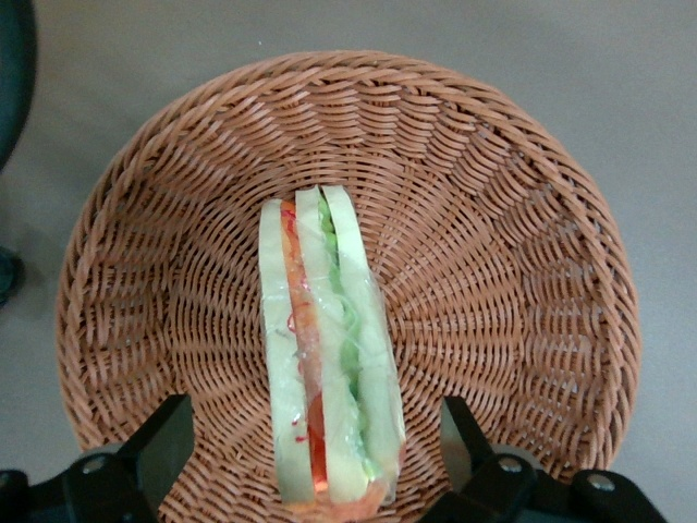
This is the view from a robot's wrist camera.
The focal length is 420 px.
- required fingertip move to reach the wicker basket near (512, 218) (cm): right by 10.0; up by 6.7; forward by 7.7
